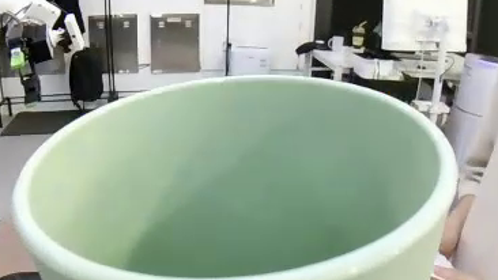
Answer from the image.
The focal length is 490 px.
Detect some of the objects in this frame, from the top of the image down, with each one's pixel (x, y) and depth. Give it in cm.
metal wall panel: [124, 26]; 397.0 cm
metal wall panel: [174, 37]; 407.9 cm
black floor mat: [25, 123]; 406.4 cm

